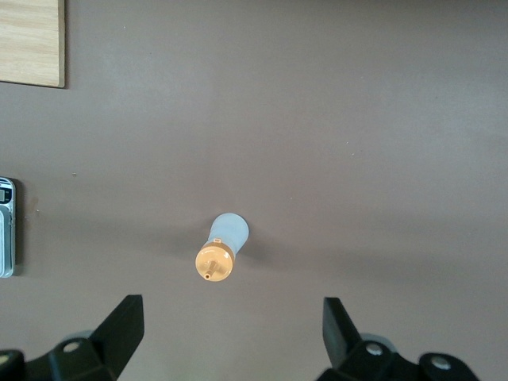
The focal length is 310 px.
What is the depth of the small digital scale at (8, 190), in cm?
62.0
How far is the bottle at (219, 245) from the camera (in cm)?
46.0
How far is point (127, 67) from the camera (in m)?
0.541
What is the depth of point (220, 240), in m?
0.446
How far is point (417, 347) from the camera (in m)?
0.607
